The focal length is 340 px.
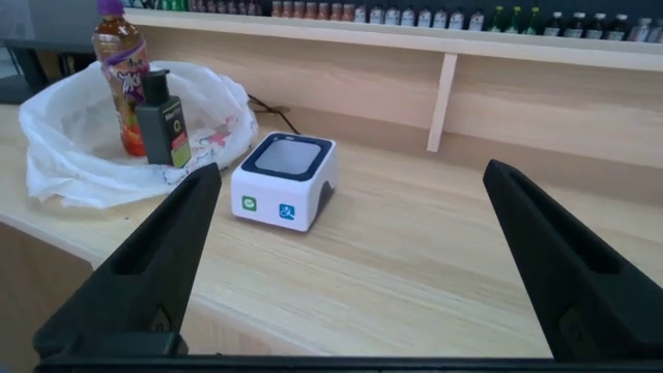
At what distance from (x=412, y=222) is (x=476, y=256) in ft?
0.263

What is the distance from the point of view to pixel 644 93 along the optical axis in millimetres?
495

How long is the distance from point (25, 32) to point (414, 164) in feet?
2.876

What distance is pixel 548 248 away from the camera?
0.287 feet

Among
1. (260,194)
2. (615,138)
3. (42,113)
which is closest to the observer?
(260,194)

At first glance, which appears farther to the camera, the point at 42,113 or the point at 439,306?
the point at 42,113

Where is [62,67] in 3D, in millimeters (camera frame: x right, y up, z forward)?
(-655, 301, 838)

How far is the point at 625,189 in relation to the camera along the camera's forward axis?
481 mm

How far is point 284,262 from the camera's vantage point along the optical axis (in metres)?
0.351

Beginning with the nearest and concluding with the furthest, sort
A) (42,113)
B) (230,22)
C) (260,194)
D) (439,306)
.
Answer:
(439,306) → (260,194) → (42,113) → (230,22)

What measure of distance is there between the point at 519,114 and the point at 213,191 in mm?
606

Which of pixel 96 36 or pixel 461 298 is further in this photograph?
pixel 96 36

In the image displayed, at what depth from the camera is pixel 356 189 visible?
47.2 centimetres

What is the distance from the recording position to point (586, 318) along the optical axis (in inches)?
2.89

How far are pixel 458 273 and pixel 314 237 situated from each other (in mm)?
155

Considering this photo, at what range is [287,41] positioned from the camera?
0.710 metres

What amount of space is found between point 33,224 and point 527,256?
49.7 cm

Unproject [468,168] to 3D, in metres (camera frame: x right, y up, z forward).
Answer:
(0.218, 0.032, 0.529)

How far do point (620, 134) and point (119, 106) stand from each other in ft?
2.526

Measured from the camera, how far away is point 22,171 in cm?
49.7

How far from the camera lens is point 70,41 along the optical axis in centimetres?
73.9

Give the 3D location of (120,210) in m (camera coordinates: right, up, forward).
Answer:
(-0.255, -0.026, 0.418)

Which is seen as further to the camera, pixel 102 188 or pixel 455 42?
pixel 455 42
